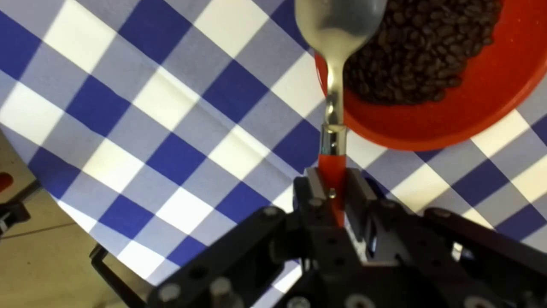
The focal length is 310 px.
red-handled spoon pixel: (335, 98)
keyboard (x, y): no keyboard visible
